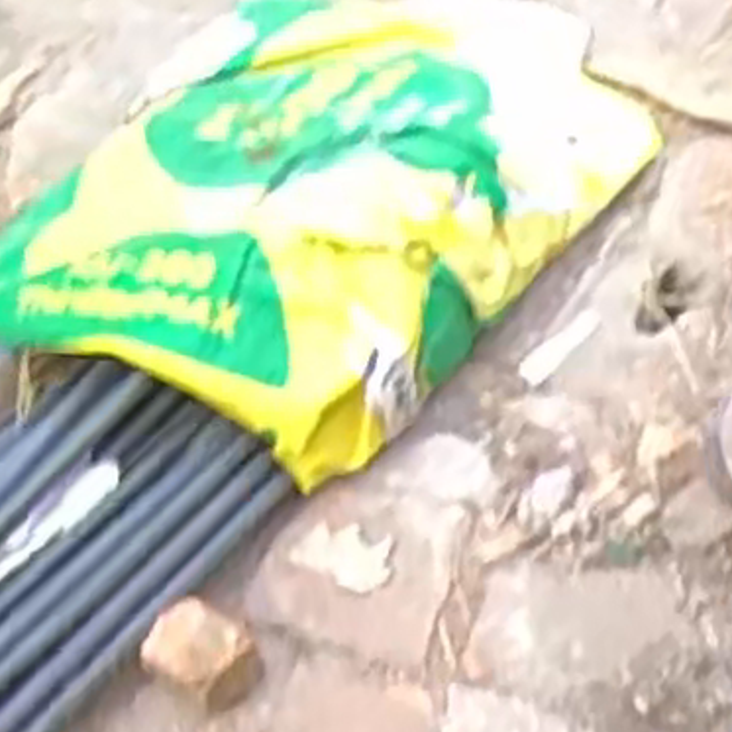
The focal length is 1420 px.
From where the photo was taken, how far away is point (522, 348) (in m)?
0.821

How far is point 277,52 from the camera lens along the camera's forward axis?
3.053 ft

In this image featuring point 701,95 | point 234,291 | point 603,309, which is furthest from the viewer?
point 701,95

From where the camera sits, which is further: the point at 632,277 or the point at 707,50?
the point at 707,50

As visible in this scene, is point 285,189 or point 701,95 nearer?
point 285,189

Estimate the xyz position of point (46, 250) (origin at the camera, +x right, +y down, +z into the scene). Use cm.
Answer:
(-18.8, -6.8, 84.2)

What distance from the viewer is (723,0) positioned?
3.346 feet

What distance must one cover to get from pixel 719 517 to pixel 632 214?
0.727ft

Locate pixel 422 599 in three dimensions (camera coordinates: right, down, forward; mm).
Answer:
(29, 118, 722)

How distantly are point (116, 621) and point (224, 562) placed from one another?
0.063 metres

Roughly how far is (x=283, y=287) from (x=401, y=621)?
0.586ft

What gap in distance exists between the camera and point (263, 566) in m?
0.752

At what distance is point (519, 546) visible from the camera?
0.730 meters

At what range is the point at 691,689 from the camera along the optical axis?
2.229 ft

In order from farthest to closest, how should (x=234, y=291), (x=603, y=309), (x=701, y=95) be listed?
(x=701, y=95) → (x=603, y=309) → (x=234, y=291)

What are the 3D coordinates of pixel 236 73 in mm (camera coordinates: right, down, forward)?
(-84, -190, 923)

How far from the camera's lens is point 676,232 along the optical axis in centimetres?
86.6

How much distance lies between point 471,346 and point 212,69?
0.939ft

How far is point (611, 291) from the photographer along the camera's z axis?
0.841 metres

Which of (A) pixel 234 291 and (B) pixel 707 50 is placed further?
(B) pixel 707 50

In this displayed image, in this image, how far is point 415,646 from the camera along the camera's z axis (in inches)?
27.85

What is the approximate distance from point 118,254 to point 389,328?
0.145 metres

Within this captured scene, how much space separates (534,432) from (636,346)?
8.3 cm
